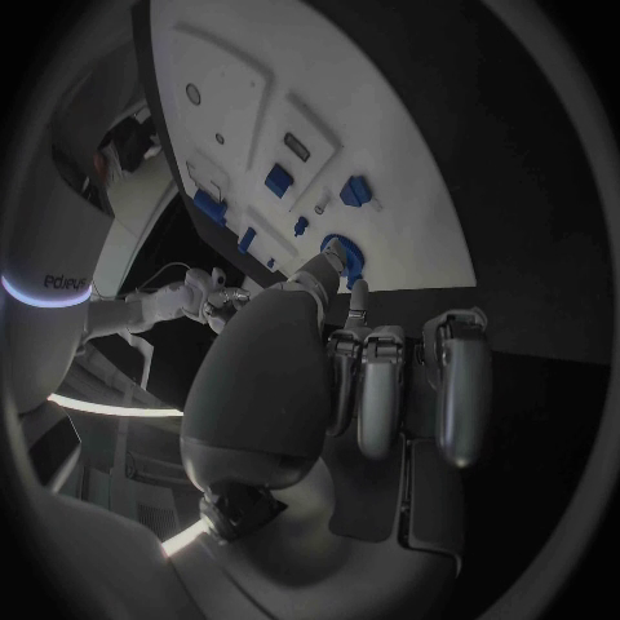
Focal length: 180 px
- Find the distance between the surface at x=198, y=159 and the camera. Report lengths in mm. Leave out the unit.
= 181
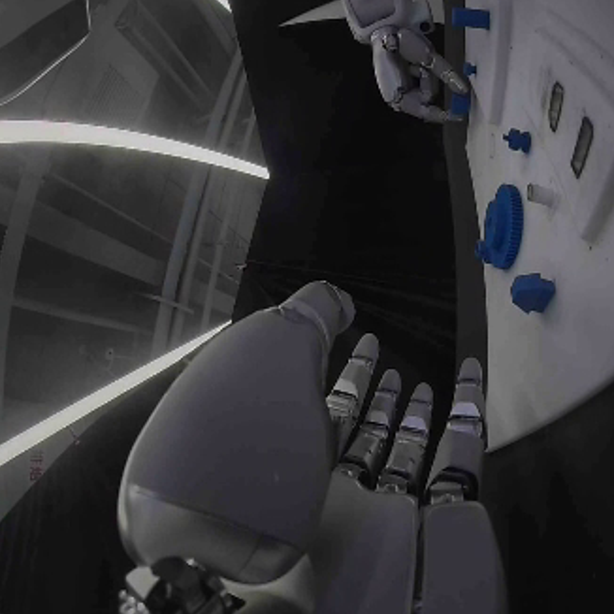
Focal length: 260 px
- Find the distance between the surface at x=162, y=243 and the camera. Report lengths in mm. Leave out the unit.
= 2208
